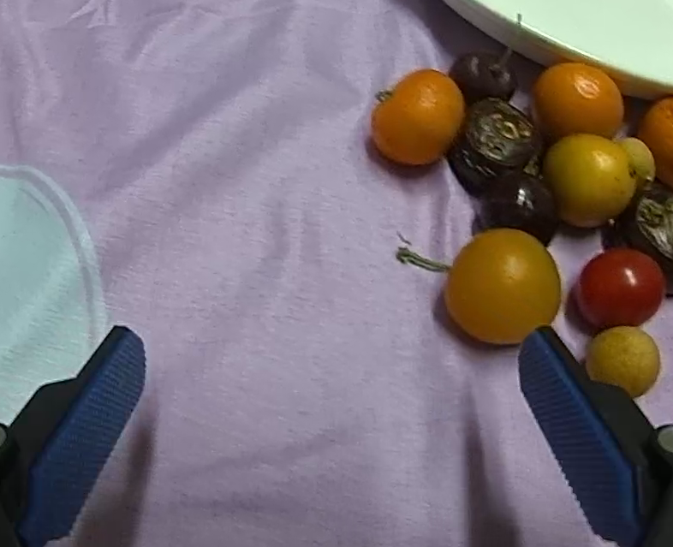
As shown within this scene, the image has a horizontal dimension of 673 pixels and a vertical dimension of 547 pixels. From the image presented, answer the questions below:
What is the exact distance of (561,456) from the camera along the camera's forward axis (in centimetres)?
9.4

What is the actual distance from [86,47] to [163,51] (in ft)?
0.146

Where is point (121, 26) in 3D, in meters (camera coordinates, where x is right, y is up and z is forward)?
(-0.112, 0.124, 0.232)

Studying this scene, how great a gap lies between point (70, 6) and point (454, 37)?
214 mm

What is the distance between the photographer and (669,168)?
0.622 ft

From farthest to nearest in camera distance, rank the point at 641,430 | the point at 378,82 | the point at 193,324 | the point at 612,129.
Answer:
the point at 378,82 → the point at 612,129 → the point at 193,324 → the point at 641,430

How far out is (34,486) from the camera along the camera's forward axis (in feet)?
0.216

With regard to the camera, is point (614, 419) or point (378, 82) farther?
point (378, 82)

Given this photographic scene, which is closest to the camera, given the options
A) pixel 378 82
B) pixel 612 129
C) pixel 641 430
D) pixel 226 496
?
pixel 641 430

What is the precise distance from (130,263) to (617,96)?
0.199 meters

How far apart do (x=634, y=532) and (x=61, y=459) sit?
90mm

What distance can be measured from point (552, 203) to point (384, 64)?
0.339 feet

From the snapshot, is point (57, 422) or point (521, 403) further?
point (521, 403)

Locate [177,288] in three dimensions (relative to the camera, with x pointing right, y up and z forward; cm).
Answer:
(-5.2, -0.6, 16.8)

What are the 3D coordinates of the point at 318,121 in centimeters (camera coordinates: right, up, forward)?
(-0.7, 6.1, 20.6)

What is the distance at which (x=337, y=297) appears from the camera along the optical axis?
0.564ft

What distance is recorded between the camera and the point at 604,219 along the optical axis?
0.573 ft

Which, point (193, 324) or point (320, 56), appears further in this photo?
point (320, 56)

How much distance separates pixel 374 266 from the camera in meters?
0.178

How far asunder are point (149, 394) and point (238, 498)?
0.138 ft

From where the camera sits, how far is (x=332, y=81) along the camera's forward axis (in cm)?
21.7

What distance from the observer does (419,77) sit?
18.1cm

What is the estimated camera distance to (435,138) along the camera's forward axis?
181mm
